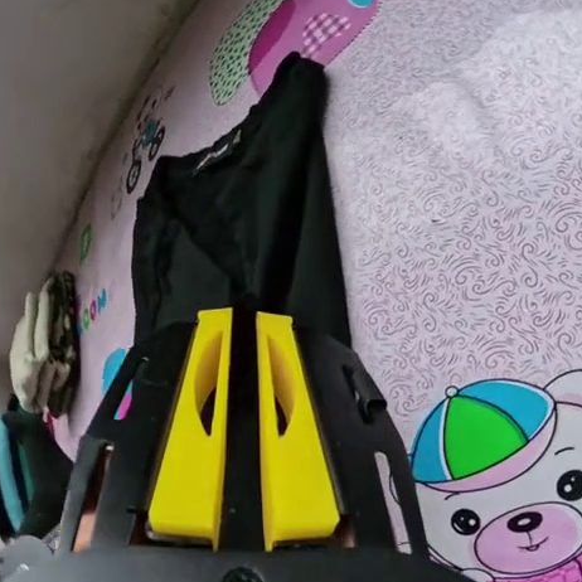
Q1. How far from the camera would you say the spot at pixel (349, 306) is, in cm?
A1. around 17.3 cm

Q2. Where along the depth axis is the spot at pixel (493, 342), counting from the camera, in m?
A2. around 0.125 m

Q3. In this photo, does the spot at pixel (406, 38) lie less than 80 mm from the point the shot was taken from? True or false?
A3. false

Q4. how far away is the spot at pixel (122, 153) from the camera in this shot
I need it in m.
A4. around 0.486 m

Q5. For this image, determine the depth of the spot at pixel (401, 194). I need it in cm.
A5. around 16.0 cm

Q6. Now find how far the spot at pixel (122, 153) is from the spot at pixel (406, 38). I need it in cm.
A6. around 46.6 cm

